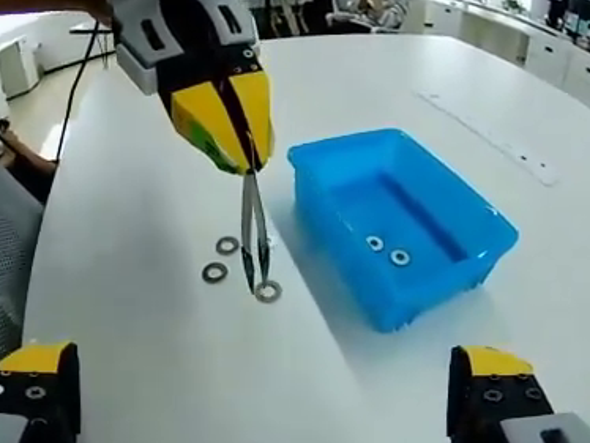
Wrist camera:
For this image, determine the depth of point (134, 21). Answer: 13.9 cm
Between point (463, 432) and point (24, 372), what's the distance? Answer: 12.7 cm
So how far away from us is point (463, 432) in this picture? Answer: 6.9 cm
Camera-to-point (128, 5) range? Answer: 13.9 cm
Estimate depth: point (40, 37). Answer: 281.7 cm
